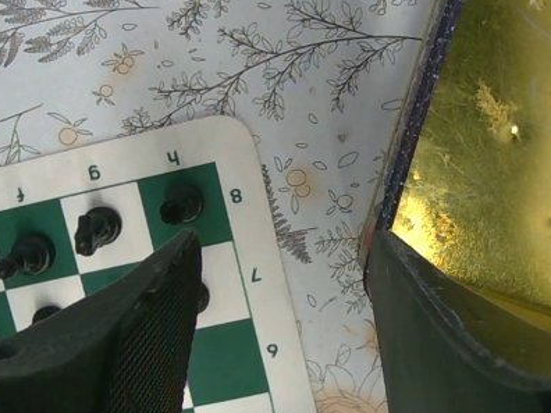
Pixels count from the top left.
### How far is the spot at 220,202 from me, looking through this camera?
0.275 m

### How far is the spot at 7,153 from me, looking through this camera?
0.279 m

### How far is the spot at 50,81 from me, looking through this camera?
0.273 m

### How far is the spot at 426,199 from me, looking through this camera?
0.266 m

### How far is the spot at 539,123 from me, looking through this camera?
0.258 m

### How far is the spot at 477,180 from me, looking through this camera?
0.263 m

